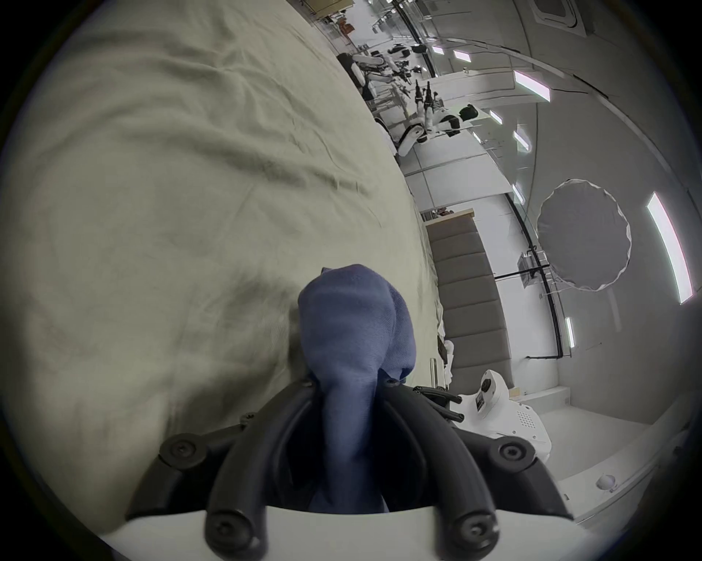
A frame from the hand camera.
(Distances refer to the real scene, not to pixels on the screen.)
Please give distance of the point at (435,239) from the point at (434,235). I get 38 millimeters.
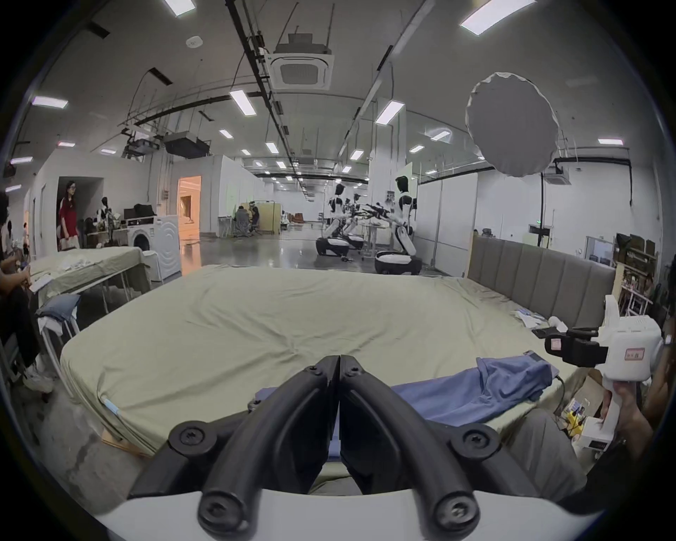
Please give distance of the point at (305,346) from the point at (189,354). I get 306 millimeters.
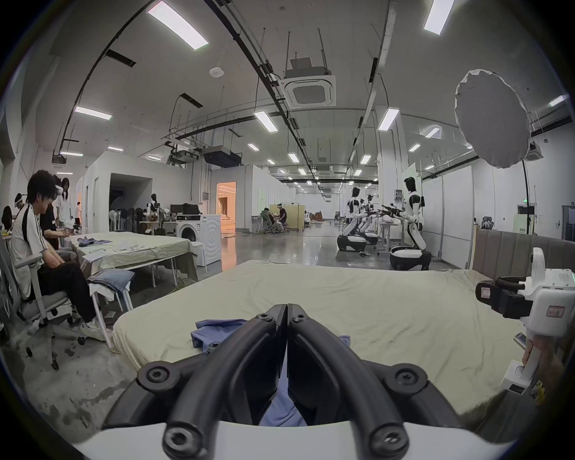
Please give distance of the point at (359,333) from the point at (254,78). I get 6162 millimeters.
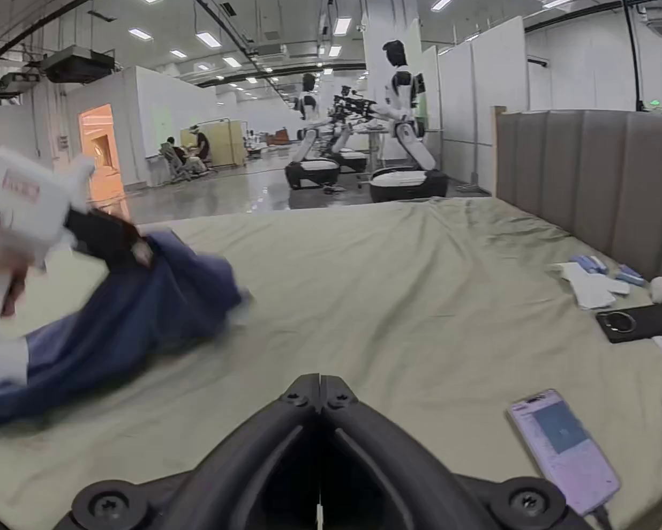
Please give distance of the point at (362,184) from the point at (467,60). I get 2121 millimeters.
